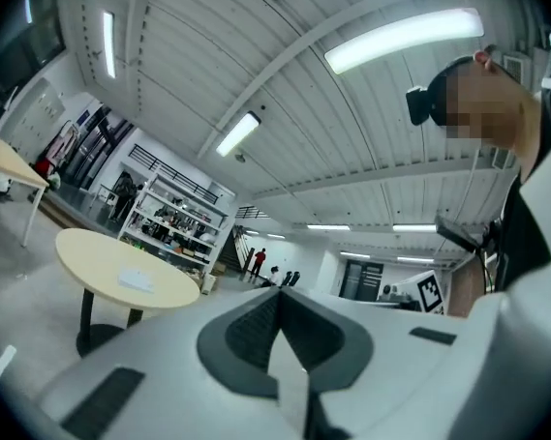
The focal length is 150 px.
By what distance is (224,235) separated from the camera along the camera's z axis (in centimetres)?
368.1

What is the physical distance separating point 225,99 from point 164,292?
94.62 inches

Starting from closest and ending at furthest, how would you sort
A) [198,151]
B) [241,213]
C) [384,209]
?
[384,209]
[198,151]
[241,213]

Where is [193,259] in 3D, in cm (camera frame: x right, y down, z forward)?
(-178.4, 86.5, 291.1)

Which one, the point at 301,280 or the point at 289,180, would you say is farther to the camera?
the point at 301,280

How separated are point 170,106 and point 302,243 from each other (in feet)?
19.498

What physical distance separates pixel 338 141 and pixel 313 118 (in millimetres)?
488

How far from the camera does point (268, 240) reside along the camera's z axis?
23.201 ft

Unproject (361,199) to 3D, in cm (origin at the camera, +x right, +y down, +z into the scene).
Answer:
(181.6, -42.5, 278.8)

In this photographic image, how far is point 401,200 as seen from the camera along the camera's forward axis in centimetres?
227.5

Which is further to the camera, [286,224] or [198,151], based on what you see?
[286,224]

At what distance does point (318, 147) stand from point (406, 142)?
124.3 centimetres

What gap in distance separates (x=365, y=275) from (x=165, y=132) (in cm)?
882.8

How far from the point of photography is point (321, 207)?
3.759m

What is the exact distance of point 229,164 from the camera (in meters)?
3.416

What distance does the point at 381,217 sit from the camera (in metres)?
3.034

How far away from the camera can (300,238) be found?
6.128 metres

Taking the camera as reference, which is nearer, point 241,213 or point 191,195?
point 191,195

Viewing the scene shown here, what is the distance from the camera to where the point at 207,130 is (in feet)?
8.042

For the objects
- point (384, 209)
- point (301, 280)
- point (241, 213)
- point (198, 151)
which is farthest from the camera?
point (241, 213)

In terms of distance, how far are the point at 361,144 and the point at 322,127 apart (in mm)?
588

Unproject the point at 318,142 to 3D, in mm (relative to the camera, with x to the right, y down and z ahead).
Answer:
(627, -1154, 1962)

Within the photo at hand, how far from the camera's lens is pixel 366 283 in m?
5.657
